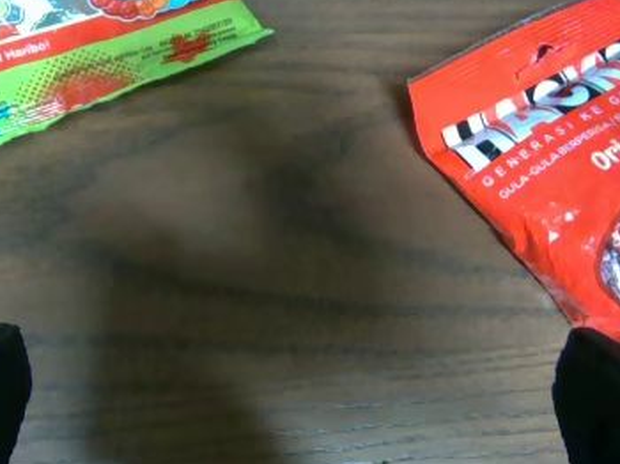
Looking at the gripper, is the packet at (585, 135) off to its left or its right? right
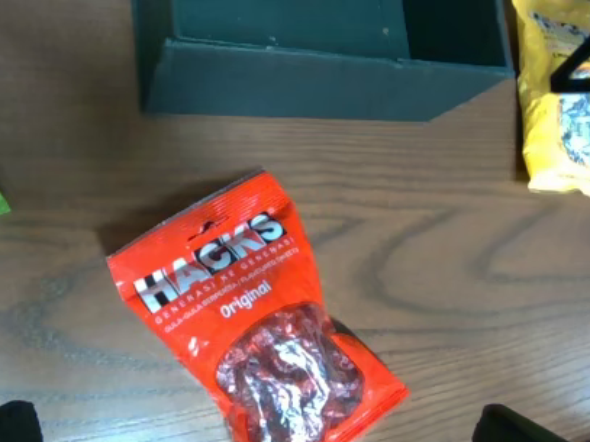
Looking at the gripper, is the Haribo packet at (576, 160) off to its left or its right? right
